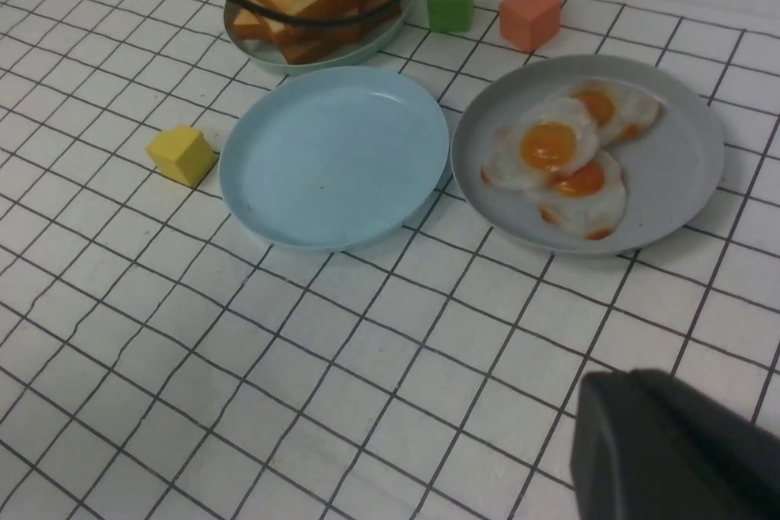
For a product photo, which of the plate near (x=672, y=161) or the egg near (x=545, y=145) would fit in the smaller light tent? the egg
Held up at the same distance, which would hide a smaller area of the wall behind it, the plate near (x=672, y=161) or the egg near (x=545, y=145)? the egg
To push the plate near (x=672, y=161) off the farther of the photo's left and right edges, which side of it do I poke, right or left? right
